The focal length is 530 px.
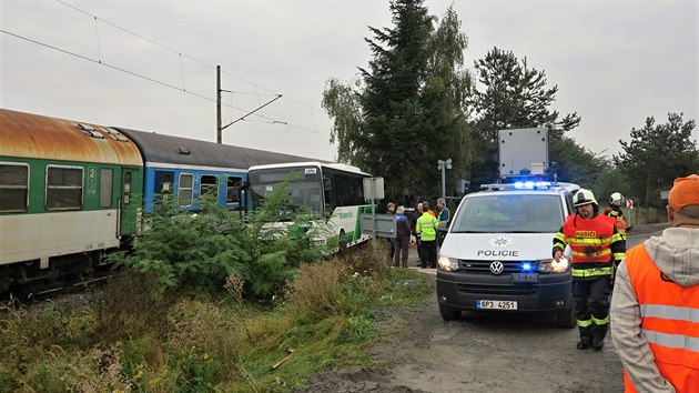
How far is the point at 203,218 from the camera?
9039mm

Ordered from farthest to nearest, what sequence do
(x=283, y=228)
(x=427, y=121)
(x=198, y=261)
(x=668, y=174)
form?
(x=668, y=174) → (x=427, y=121) → (x=283, y=228) → (x=198, y=261)

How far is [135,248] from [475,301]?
5.33 meters

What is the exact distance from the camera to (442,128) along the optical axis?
25203 mm

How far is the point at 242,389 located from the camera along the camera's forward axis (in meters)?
4.40

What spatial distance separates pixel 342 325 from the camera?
6.28 m

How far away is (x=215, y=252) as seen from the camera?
28.7 ft

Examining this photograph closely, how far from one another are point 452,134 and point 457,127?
2.39 ft

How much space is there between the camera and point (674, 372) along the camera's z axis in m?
2.28

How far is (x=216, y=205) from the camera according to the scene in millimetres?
9578

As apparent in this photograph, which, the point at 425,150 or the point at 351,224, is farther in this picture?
the point at 425,150

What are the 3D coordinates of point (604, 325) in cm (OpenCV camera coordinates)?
(272, 138, 570)

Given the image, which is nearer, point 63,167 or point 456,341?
point 456,341

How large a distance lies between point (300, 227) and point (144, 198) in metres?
4.26

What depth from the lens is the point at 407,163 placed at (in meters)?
25.3

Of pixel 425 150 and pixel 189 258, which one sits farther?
pixel 425 150

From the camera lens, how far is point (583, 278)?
5.72 meters

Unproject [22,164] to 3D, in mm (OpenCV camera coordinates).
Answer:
(-5551, -537, 9078)

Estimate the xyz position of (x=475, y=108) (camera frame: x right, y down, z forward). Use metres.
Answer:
(11.14, -7.80, 47.28)

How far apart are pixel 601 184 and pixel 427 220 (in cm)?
6221

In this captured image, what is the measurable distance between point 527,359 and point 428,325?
1.65 meters

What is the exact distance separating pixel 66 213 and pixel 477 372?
8.36 meters

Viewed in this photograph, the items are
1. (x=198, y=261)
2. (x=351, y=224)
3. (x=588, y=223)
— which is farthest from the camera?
(x=351, y=224)
